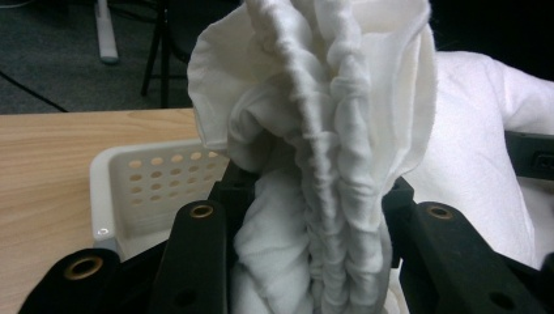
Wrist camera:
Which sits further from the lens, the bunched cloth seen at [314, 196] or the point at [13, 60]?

point at [13, 60]

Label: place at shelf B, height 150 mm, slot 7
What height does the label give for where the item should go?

150 mm

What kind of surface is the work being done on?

A light wood-grain tabletop

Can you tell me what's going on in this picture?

Black gripper jaws are on either side of a bunched piece of white fabric with ruffled, gathered edges. Behind it, a pale plastic container with holes in its side sits on a table, and more white fabric lies to the right. Beyond the table there is a dark floor with a cable and some black legs of a stand or piece of furniture.

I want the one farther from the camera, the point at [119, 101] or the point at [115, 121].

point at [119, 101]

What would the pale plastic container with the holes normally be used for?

Holding or storing items

